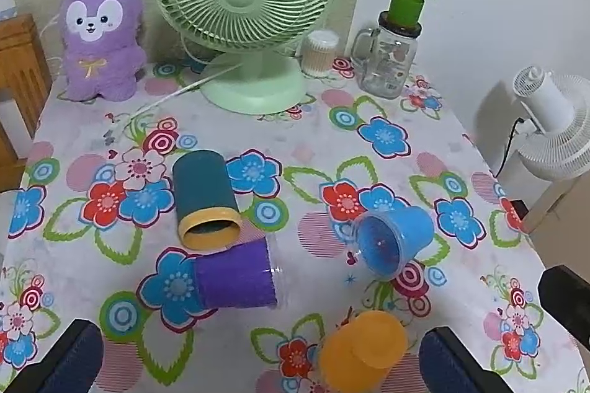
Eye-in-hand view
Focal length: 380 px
- Pushing it toward the image centre, which direction does the white fan at column 563, row 129 go: left or right?
Options: left | right
- left
- If I put my fingers on the right side of the orange cup at column 362, row 353, from the camera's view, are they between the orange cup at column 362, row 353 and the purple cup at column 235, row 278?
Options: no | yes
- no
- If the wrist camera were rolled a half turn about its viewing axis before the shot, which side of the purple cup at column 235, row 278 would the purple plush toy at column 102, row 30 appear on, right or left?
Options: left | right
- right
- Tracing a straight line with your finger from the cotton swab jar at column 319, row 53 toward the purple plush toy at column 102, row 30, do you move left or right?
Options: right | left
- left
- Dragging a cursor across the photo from the right edge to the left edge, which would it pass first, the cotton swab jar at column 319, row 53 or the white fan at column 563, row 129?
Options: the white fan | the cotton swab jar
- the white fan
